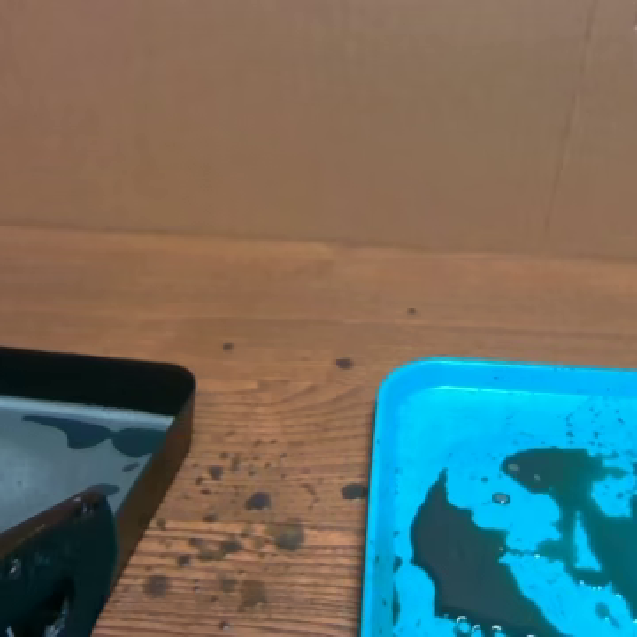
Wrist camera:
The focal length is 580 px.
(1) What distance is the tray seen at (524, 450) from the robot's fingertips?
Solution: I estimate 10.6 in.
